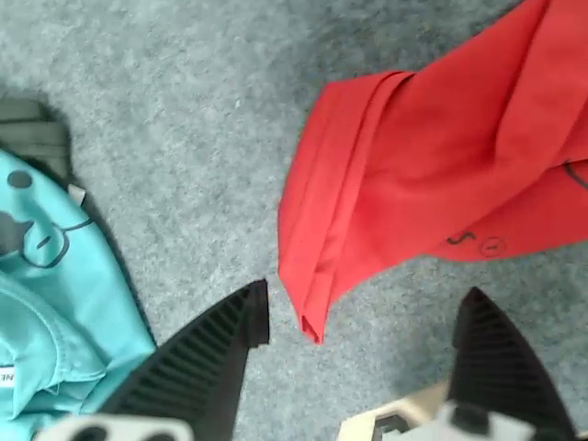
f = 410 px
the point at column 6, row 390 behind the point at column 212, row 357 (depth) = 10.3 cm
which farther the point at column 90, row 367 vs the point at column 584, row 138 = The point at column 90, row 367
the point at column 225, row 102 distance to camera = 21.3 cm
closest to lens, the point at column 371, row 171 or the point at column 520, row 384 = The point at column 520, row 384
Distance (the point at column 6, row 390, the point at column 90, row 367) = 3.8 cm
